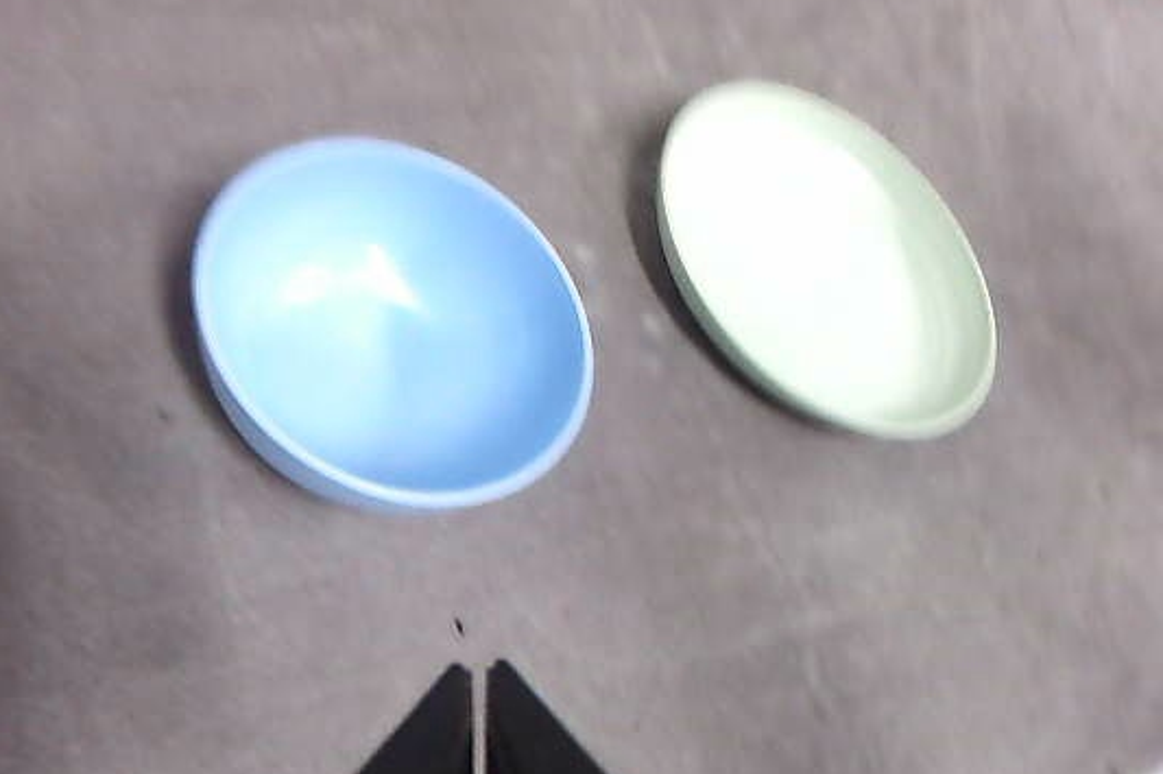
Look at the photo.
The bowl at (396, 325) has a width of 5.6 inches.
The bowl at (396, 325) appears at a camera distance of 15.1 inches.
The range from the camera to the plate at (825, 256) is 20.6 inches.
